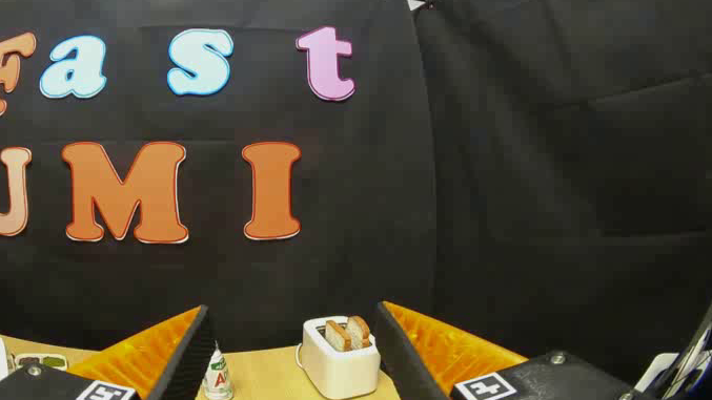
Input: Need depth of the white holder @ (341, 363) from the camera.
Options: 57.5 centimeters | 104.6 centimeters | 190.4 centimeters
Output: 57.5 centimeters
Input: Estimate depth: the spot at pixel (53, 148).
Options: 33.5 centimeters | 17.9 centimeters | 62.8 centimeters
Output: 62.8 centimeters
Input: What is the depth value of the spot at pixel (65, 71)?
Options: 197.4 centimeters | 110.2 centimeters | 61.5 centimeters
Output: 61.5 centimeters
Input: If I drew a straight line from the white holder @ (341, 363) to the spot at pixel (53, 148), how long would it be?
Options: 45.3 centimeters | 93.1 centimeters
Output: 93.1 centimeters
